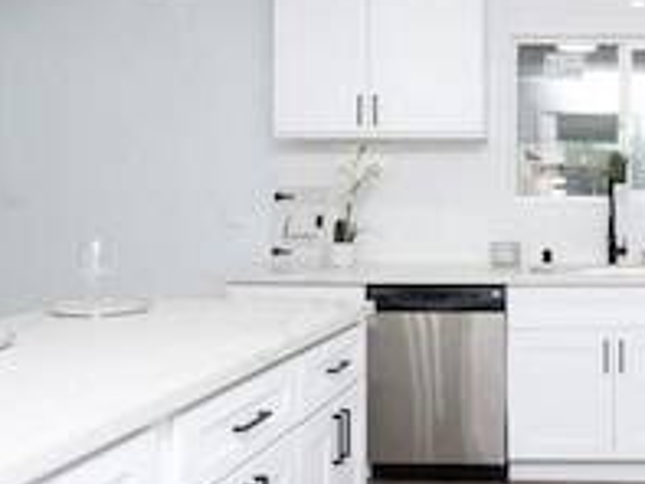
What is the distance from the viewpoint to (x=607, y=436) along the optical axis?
12.3ft

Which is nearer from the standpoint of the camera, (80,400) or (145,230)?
(80,400)

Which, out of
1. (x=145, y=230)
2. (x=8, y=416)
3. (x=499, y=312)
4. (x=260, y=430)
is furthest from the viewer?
(x=145, y=230)

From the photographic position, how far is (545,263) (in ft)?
14.1

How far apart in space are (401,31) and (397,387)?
5.27ft

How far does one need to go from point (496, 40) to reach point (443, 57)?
1.52 feet

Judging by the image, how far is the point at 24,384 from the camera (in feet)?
5.82

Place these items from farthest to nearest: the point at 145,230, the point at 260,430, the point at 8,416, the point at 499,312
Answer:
the point at 145,230
the point at 499,312
the point at 260,430
the point at 8,416

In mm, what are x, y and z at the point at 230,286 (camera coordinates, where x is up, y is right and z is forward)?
(-187, -351, 4214)

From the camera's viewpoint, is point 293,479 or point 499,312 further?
point 499,312

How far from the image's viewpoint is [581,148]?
4391mm

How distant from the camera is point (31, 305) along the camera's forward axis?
5345mm

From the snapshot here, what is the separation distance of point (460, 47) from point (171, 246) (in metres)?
1.87

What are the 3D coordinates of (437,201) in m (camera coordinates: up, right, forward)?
(0.21, 0.59, 4.56)

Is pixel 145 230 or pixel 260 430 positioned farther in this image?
pixel 145 230

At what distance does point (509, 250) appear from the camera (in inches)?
165

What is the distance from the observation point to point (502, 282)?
3846mm

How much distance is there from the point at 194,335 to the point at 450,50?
2278 mm

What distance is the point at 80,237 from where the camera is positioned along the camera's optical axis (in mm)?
5183

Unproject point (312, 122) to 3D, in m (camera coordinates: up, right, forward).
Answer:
(0.56, -0.01, 4.35)

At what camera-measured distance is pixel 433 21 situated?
4118 mm

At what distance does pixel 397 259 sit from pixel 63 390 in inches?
119

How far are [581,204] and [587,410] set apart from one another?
111 cm
